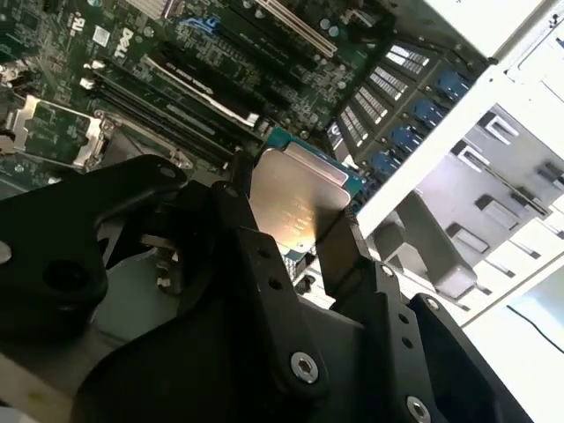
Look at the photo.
- depth check: point (285, 282) beyond point (226, 133)? Format: JSON
- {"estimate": false}
- From the camera's viewpoint, is the socket seen at (53, 131) closer in than the cpu seen at (295, 203)? Format: JSON
- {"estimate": false}
- What's the depth to point (130, 268) (meters)? Format: JSON
- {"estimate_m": 0.379}
- How far off is point (399, 385) from whoever took this picture (meters)? Format: JSON
- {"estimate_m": 0.069}
- Seen from the camera, which is farther off, point (507, 50) or point (107, 189)? Format: JSON
- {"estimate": "point (507, 50)"}
